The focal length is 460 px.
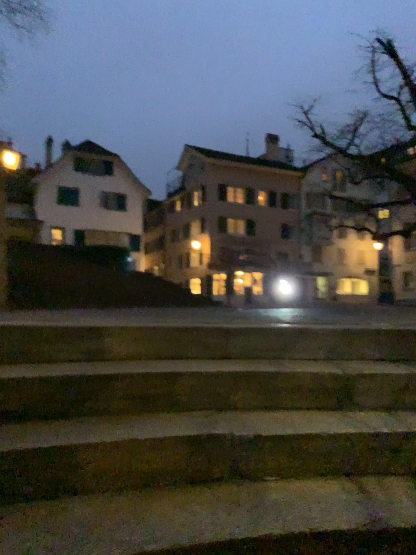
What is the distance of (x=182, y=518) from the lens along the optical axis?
1.28m

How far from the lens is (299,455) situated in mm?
1588

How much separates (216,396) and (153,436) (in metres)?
0.43

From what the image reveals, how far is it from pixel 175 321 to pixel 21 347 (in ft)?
2.28

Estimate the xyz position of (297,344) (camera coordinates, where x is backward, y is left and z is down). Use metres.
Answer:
(-2.30, -0.44, 0.36)

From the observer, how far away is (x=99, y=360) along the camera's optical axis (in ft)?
6.39

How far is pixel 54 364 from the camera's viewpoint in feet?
5.67

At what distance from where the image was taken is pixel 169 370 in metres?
1.82

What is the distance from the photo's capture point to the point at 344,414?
1.81 m

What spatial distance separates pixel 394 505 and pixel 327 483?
0.21 meters

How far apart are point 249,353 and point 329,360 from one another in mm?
385

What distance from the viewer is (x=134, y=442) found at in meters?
1.47

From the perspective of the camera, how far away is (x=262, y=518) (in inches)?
51.1

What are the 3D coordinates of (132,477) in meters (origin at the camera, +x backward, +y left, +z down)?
(-1.45, 0.23, 0.64)

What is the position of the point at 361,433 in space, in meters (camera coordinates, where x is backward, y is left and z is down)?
(-1.65, -0.55, 0.58)

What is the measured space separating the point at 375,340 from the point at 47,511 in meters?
1.67

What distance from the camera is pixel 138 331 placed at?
214 centimetres

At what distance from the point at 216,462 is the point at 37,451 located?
57cm
